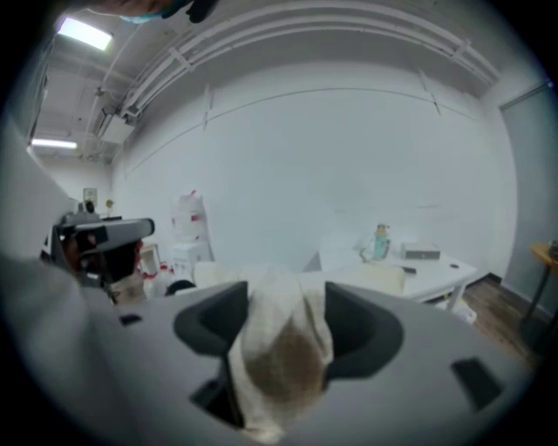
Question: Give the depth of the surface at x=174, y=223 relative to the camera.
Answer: About 106 cm.

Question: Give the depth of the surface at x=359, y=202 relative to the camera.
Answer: About 92 cm.

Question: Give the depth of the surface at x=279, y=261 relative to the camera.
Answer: About 113 cm.

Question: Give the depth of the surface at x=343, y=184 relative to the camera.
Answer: About 93 cm.

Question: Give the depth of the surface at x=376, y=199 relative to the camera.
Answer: About 89 cm.

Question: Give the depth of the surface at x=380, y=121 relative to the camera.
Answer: About 79 cm.

